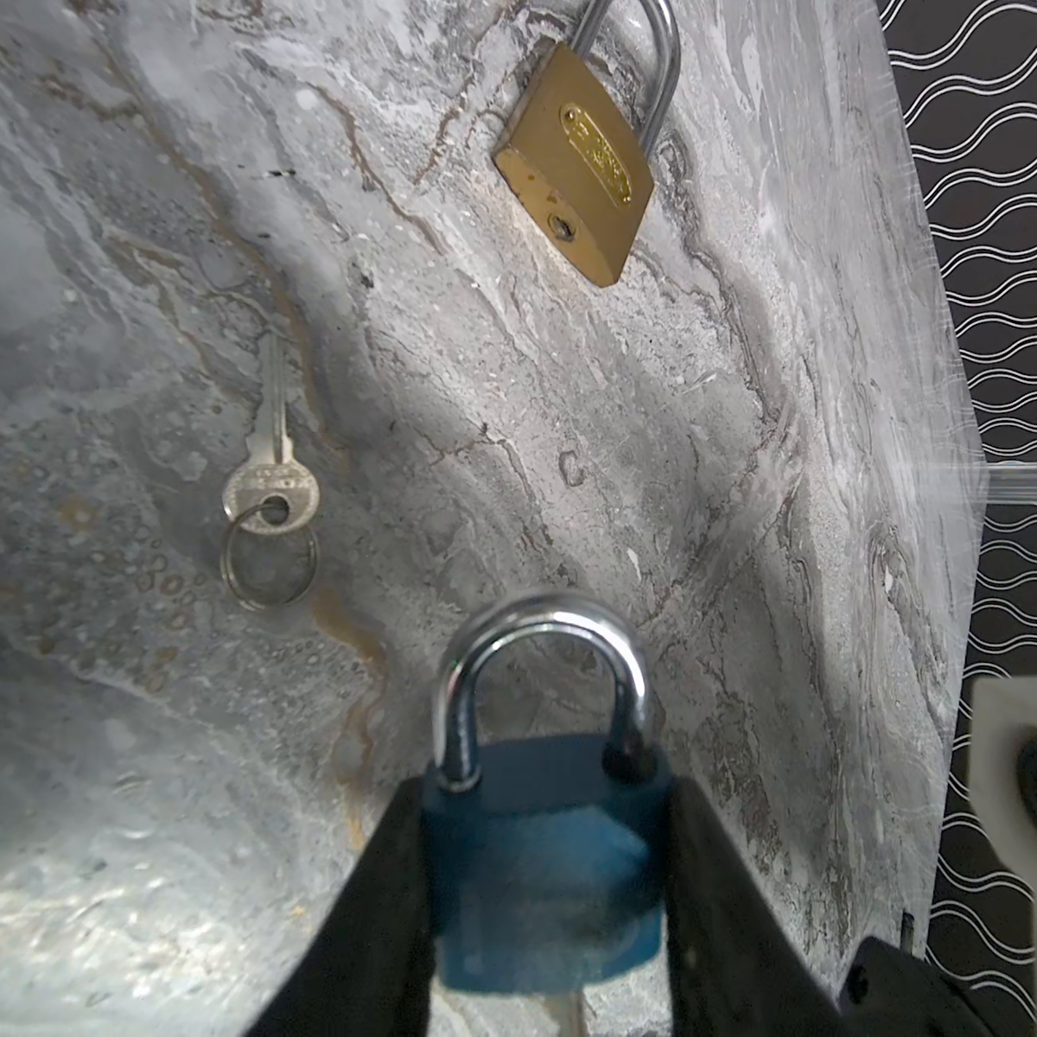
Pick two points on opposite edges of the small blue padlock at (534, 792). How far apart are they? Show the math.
Physical size ≈ 3.5 cm
Edge pixels: (423, 792), (668, 792)
Apparent size = 668 − 423 = 245 px
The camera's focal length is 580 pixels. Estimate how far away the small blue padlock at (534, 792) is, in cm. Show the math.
Depth = focal length × physical size ÷ apparent size = 580 × 3.5 ÷ 245 = 8.3 cm
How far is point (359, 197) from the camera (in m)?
0.15
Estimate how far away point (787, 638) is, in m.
0.33
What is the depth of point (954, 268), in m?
0.60
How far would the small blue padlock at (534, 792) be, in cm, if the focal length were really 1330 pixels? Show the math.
Depth = focal length × physical size ÷ apparent size = 1330 × 3.5 ÷ 245 = 19.0 cm
